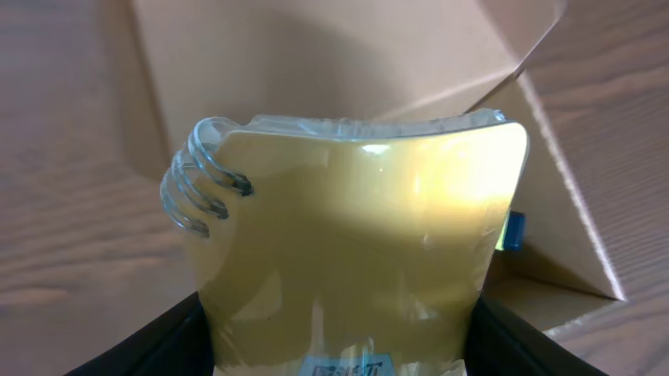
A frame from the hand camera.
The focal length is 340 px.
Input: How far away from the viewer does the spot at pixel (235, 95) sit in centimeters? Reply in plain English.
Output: The distance from the camera to the spot at pixel (235, 95) is 17.6 centimeters.
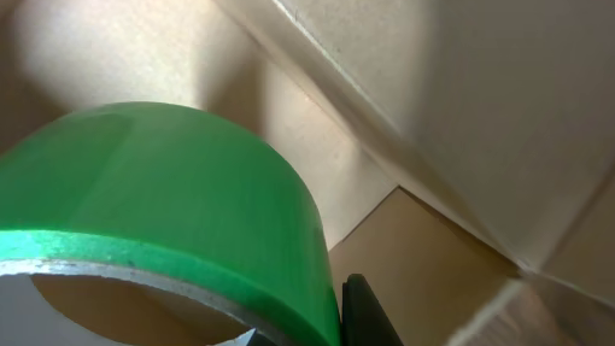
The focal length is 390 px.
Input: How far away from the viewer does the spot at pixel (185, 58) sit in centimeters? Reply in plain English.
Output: The distance from the camera to the spot at pixel (185, 58) is 17.7 centimeters.
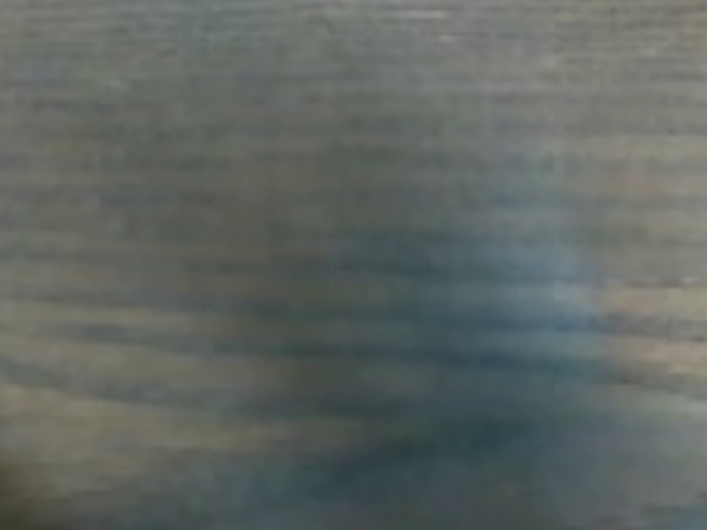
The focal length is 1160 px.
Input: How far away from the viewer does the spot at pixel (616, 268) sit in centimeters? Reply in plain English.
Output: The distance from the camera to the spot at pixel (616, 268) is 20.1 centimeters.
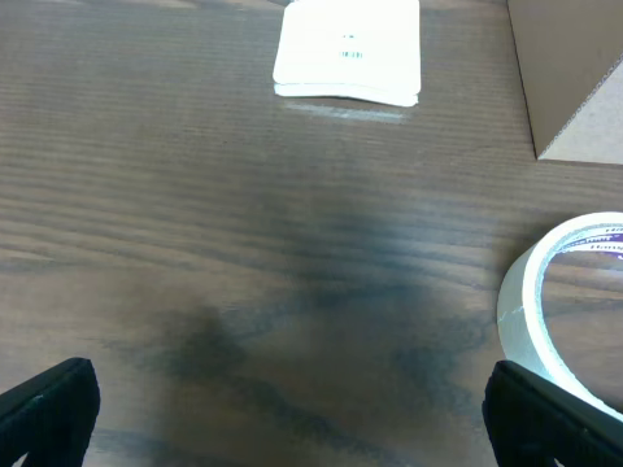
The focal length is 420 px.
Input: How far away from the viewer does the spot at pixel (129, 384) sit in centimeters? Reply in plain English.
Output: The distance from the camera to the spot at pixel (129, 384) is 16.8 centimeters.
